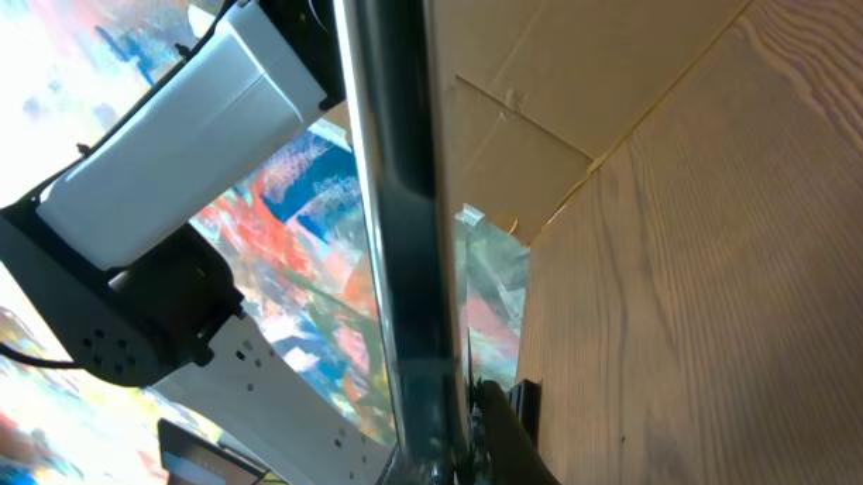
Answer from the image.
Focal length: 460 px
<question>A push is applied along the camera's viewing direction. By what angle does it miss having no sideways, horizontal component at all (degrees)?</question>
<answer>83</answer>
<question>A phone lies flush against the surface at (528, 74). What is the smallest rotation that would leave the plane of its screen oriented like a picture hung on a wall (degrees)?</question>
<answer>1</answer>
